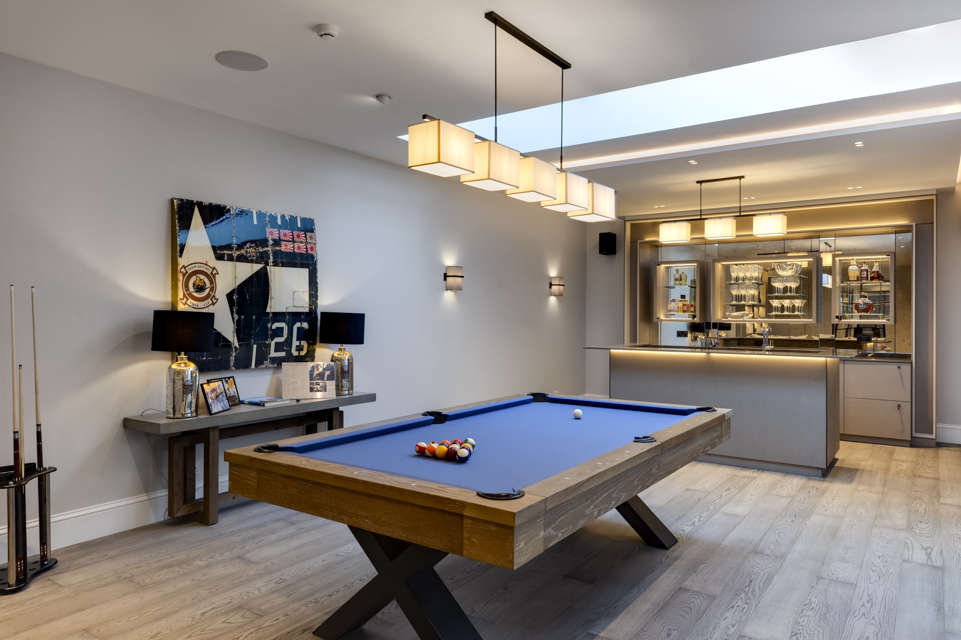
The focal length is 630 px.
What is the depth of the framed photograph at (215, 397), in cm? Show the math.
Edge pixels: (209, 380), (219, 412)
Actual size ~ 21.3 cm
Apparent size = sqrt((219 - 209)**2 + (412 - 380)**2) = 34 px
Depth = focal length * actual size / apparent size = 630 * 21.3 / 34 = 394.7 cm
